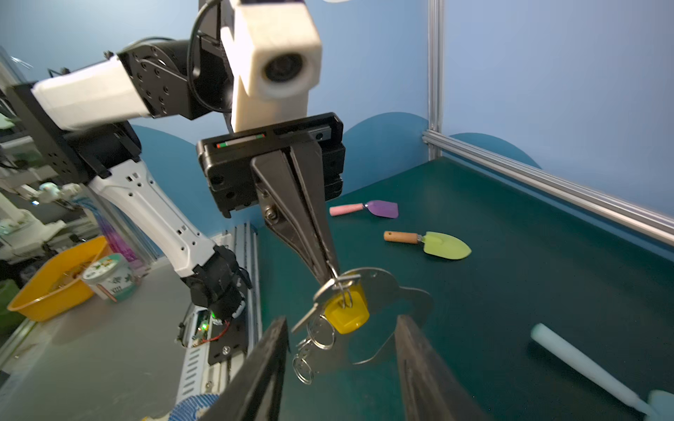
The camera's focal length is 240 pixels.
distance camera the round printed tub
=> About 57.8 cm
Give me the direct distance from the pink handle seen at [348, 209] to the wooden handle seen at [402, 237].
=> About 19.5 cm
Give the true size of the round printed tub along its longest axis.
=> About 11.4 cm
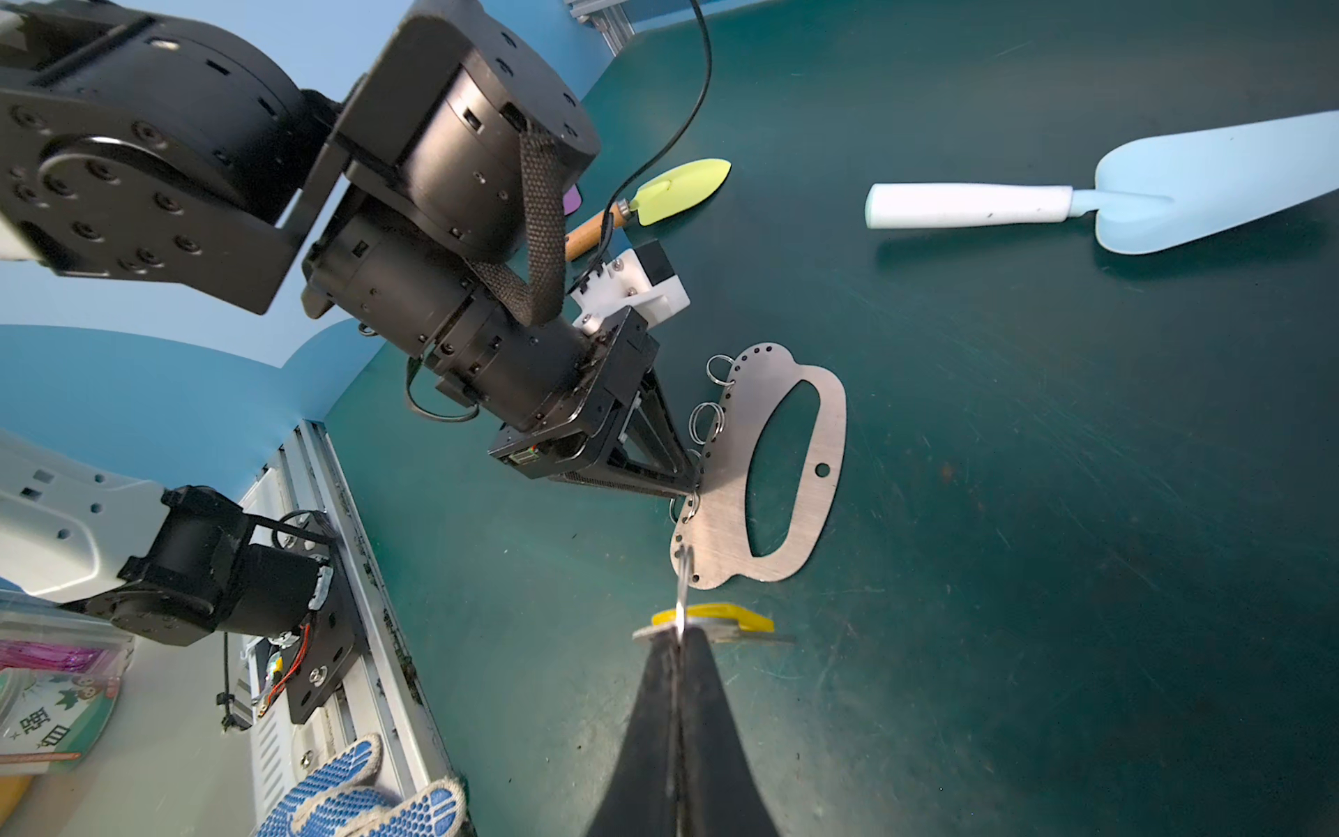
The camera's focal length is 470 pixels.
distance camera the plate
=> About 27.4 cm
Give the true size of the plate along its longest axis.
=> About 12.4 cm
